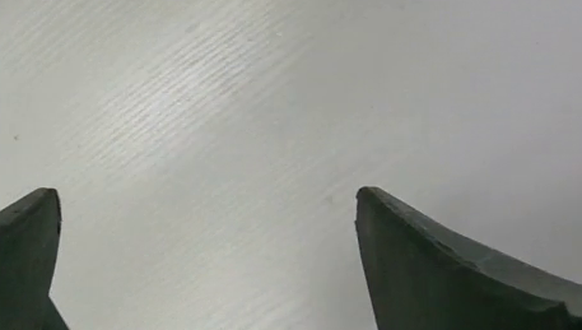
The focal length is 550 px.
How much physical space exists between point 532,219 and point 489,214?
0.017 m

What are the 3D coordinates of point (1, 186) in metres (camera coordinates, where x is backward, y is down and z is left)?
(-0.279, 0.012, 0.155)

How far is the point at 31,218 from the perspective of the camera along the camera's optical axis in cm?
11.7

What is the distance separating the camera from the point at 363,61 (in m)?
0.250

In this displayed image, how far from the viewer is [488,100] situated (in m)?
0.245

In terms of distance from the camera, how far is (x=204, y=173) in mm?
263

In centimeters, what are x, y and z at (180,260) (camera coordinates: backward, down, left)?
(-26.7, 4.7, 5.5)

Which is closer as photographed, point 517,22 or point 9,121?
point 517,22

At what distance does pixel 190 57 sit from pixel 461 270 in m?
0.195

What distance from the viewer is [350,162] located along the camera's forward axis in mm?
254

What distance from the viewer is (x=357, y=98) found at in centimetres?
25.1

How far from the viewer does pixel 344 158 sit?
0.254 m

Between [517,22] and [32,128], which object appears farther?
[32,128]

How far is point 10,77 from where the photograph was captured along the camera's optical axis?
0.274m

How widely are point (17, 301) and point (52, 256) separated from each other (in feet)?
0.086

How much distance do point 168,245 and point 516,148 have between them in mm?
162

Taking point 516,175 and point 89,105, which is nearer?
point 516,175

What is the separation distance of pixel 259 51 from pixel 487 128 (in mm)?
104

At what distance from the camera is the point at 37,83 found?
0.891ft

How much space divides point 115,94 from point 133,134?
0.022 meters

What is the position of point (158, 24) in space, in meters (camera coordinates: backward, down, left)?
(-0.261, -0.069, 0.065)
